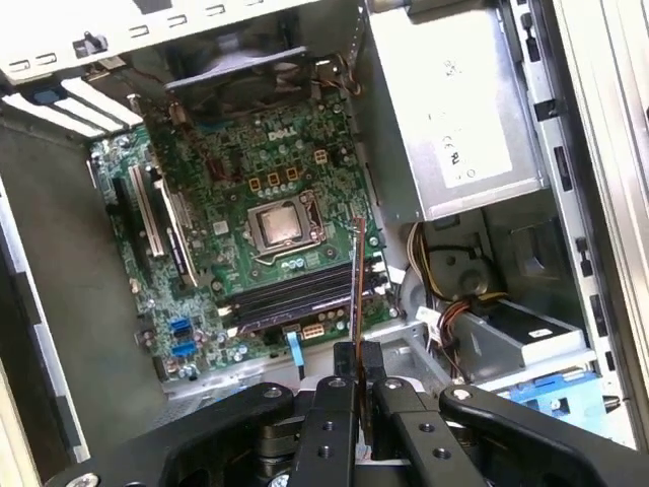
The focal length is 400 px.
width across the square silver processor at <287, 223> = 6.9 centimeters
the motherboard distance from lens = 38.7 centimeters
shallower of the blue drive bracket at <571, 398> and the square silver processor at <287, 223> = the blue drive bracket
